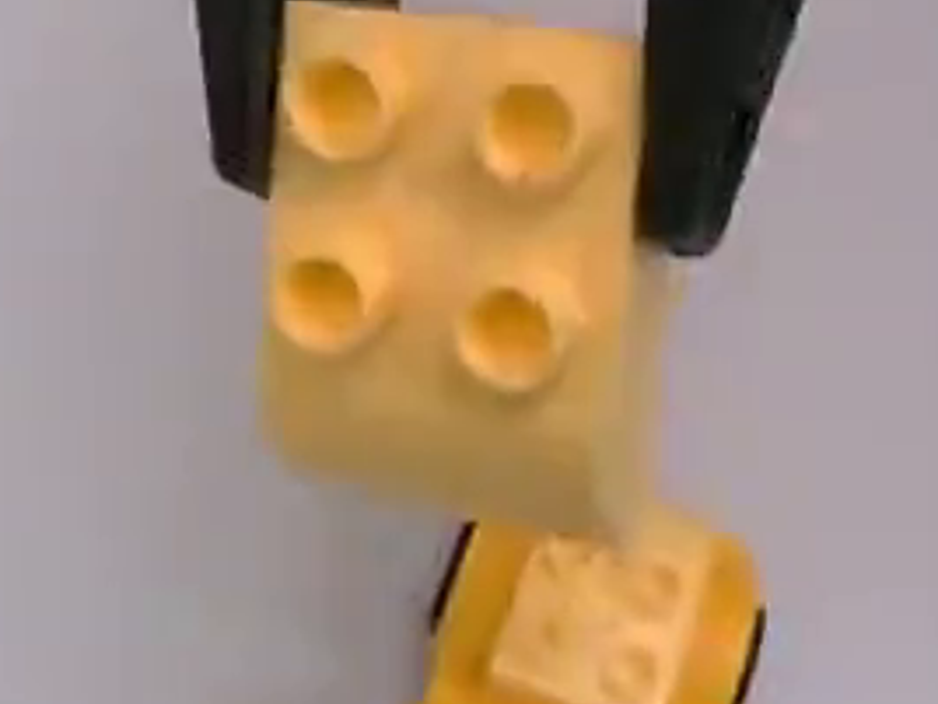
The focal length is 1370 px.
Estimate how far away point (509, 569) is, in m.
0.254
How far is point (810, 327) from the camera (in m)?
0.327
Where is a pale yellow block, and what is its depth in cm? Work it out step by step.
Pixel: (460, 334)
Opposite edges: (446, 510), (485, 21)
Apparent size = √((485 − 446)² + (510 − 21)²) = 491 px
Actual size ≈ 4.2 cm
Depth = focal length × actual size ÷ apparent size = 1370 × 4.2 ÷ 491 = 11.7 cm
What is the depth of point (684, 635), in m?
0.242
